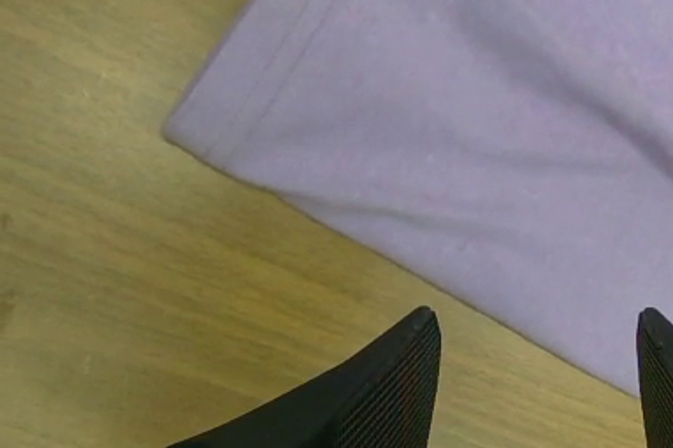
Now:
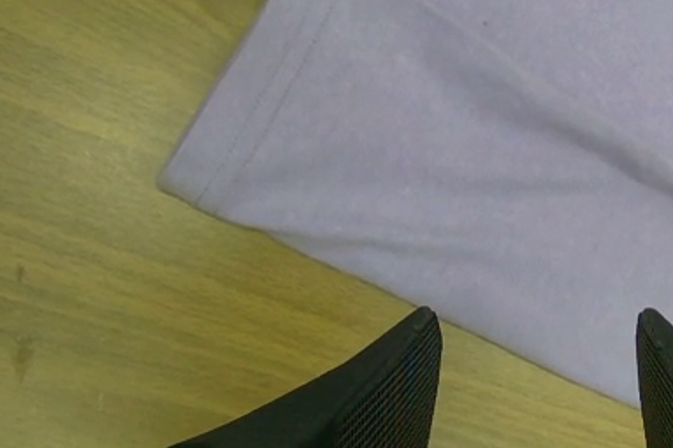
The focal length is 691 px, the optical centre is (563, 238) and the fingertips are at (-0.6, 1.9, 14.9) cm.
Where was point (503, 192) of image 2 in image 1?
[530, 168]
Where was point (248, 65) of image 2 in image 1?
[268, 10]
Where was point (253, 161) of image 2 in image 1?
[269, 115]
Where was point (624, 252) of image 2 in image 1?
[649, 241]
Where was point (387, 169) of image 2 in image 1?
[411, 135]
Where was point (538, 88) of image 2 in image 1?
[574, 61]
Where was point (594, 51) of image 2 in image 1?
[634, 26]
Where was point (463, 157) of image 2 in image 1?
[491, 127]
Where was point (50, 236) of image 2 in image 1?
[39, 181]
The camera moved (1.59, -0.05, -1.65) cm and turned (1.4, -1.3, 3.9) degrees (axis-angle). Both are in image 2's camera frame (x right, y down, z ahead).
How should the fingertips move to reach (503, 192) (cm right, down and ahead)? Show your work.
Match in image 1: (530, 168)
Lens distortion: small
Without the rotation = (530, 168) rotated by (-1.4, 1.3, -3.9) degrees = (542, 187)
Parallax in x = 542 - 503 = 39 px
Pixels from centre = 542 - 563 = -21 px
Depth = (focal length · move right - pixels from centre · move ahead) / parallax = (691 · 1.59 - (-21) · (-1.65)) / 39 = (1098.69 - 34.65) / 39 = 1064.04 / 39 = 27.3 cm
Right of the camera = (x - centre x) · depth / focal length = (503 - 563) · 27.3 / 691 = -2.4 cm
Down from the camera = (y - centre y) · depth / focal length = (192 - 238) · 27.3 / 691 = -1.8 cm
Offset = (right, down, depth) - fingertips = (-2.4, -1.8, 27.3) - (-0.6, 1.9, 14.9) = (-1.8, -3.7, 12.4) cm
Between the fingers? no
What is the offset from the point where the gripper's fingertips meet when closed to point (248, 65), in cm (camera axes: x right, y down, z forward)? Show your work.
Match in image 1: (268, 10)
Lens distortion: small
Without the rotation = (268, 10) rotated by (-1.4, 1.3, -3.9) degrees = (274, 50)
Parallax in x = 274 - 248 = 26 px
Pixels from centre = 274 - 563 = -289 px
Depth = (focal length · move right - pixels from centre · move ahead) / parallax = (691 · 1.59 - (-289) · (-1.65)) / 26 = (1098.69 - 476.85) / 26 = 621.84 / 26 = 23.9 cm
Right of the camera = (x - centre x) · depth / focal length = (248 - 563) · 23.9 / 691 = -10.9 cm
Down from the camera = (y - centre y) · depth / focal length = (65 - 238) · 23.9 / 691 = -6.0 cm
Offset = (right, down, depth) - fingertips = (-10.9, -6.0, 23.9) - (-0.6, 1.9, 14.9) = (-10.3, -7.9, 9.0) cm
Between the fingers? no
